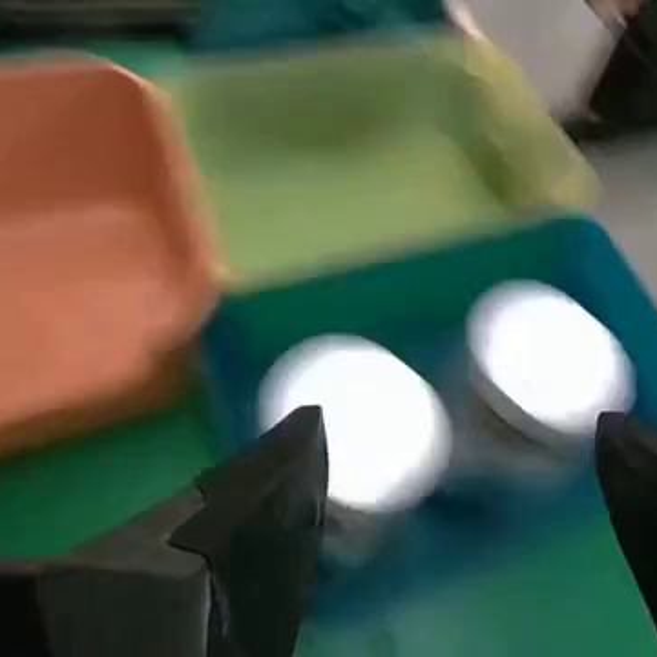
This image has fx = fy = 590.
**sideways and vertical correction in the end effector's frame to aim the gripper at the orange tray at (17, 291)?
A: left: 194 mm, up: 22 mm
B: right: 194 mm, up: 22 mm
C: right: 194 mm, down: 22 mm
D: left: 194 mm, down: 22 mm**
D

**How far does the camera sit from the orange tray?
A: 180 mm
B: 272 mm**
B

